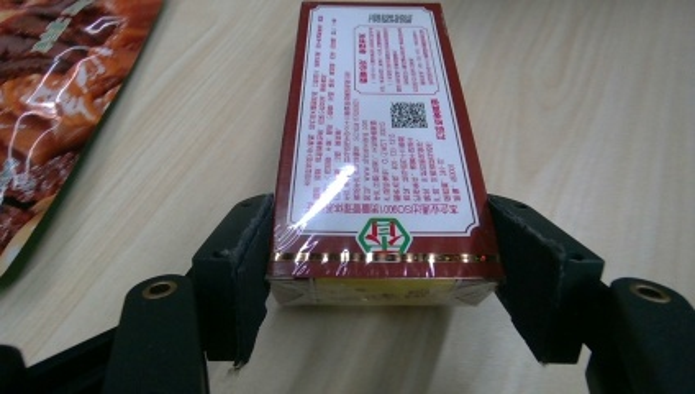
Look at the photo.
Input: Which object lies further away from the lens, pixel <48, 164> or pixel <231, 233>?
(A) pixel <231, 233>
(B) pixel <48, 164>
Output: (B)
Input: Which object lies further away from the lens, the box at pixel <377, 140> or pixel <141, 304>?
(A) pixel <141, 304>
(B) the box at pixel <377, 140>
Output: (B)
Input: Which object lies further away from the lens, pixel <500, 112> or pixel <281, 361>?
(A) pixel <500, 112>
(B) pixel <281, 361>
Output: (A)
Input: Which object lies further away from the lens, pixel <553, 268> or pixel <202, 68>?
(A) pixel <553, 268>
(B) pixel <202, 68>
Output: (B)
Input: Please give distance of pixel <231, 233> from the box at pixel <377, 140>.
(A) 0.024 metres
(B) 0.043 metres
Output: (B)
